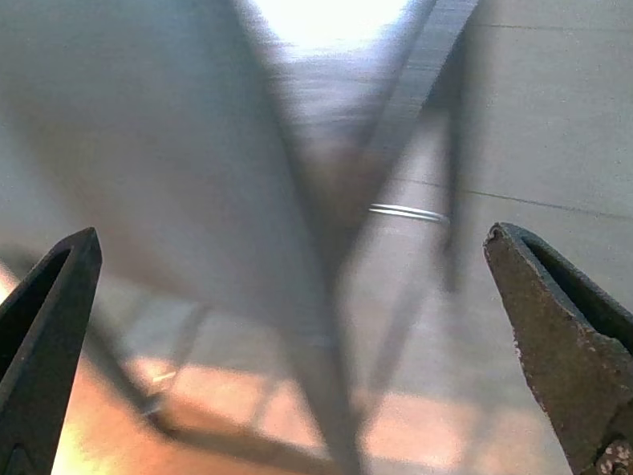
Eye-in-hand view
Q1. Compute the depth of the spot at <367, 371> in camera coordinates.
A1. 855 mm

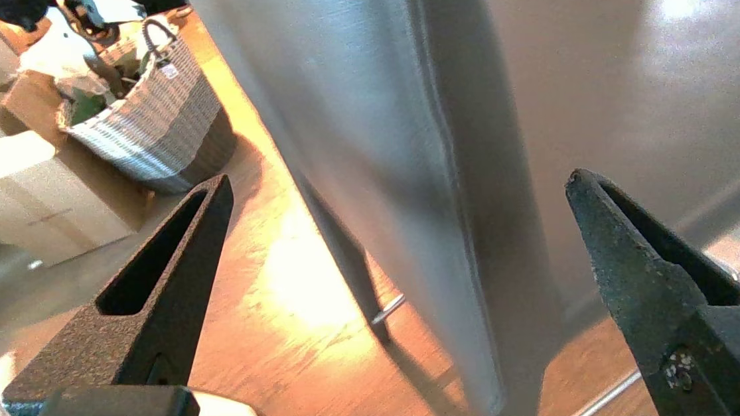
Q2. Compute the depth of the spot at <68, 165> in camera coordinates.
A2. 1032 mm

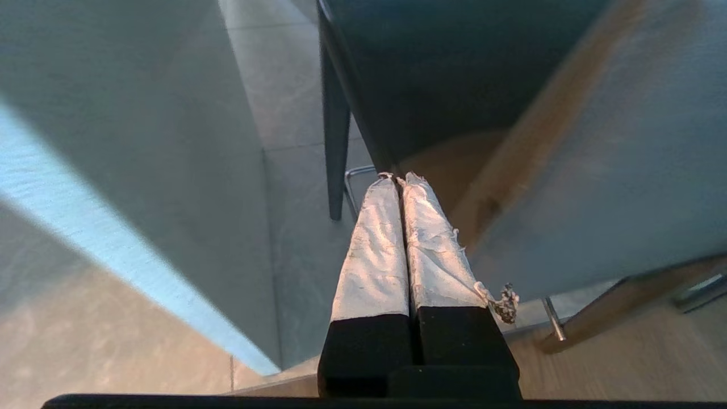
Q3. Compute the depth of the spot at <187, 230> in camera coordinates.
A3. 336 mm

